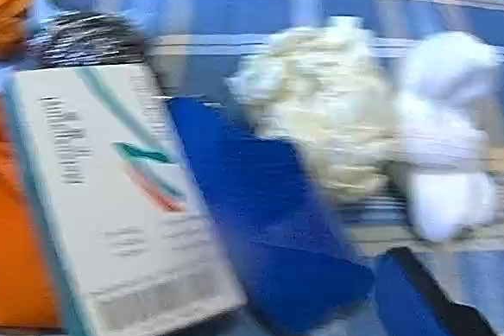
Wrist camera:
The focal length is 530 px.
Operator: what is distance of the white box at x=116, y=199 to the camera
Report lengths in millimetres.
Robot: About 152 millimetres from the camera.
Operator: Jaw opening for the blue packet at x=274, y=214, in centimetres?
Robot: Somewhere near 3.2 centimetres.
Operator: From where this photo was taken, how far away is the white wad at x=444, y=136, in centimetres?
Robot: Around 17.4 centimetres.
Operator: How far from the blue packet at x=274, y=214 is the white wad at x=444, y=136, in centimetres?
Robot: It comes to 7.5 centimetres.
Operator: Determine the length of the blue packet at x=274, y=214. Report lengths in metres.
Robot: It's about 0.088 metres long.
